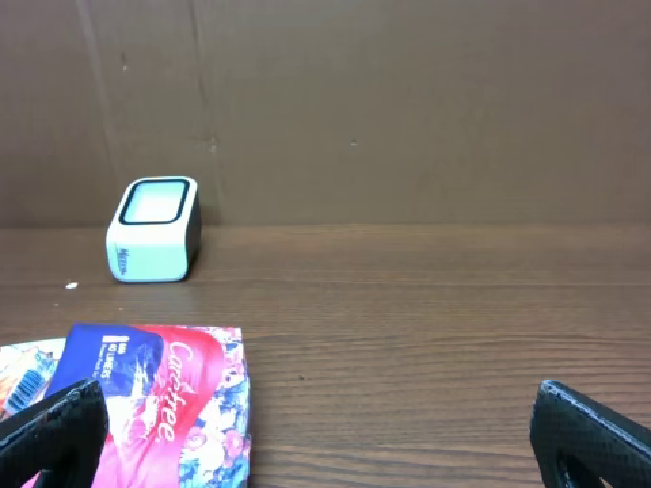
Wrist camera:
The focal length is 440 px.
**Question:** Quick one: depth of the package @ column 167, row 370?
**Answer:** 274 millimetres.

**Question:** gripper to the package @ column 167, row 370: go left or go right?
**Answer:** Left.

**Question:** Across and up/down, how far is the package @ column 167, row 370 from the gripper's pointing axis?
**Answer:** Left 94 millimetres, down 115 millimetres.

